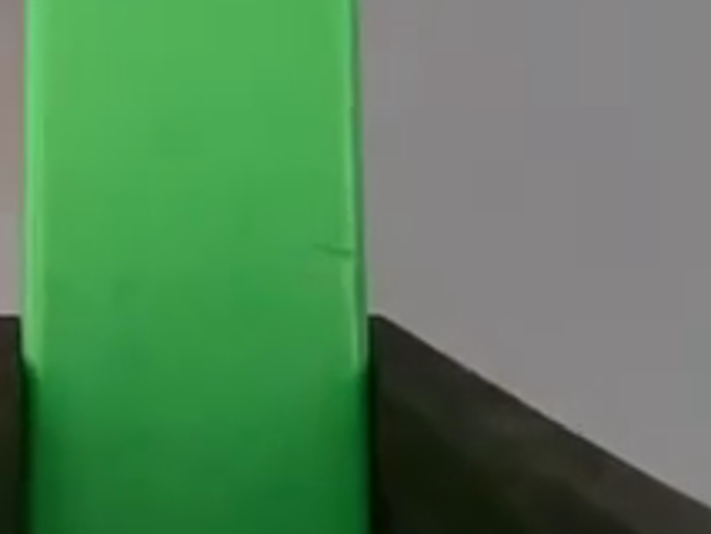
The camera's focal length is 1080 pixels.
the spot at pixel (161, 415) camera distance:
94 mm
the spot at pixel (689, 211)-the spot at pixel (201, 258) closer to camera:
the spot at pixel (201, 258)
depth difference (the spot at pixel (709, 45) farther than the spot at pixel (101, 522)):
135 mm
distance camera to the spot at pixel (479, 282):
234 mm
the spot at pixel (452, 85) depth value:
229 mm
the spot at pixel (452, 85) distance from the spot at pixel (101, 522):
155 mm
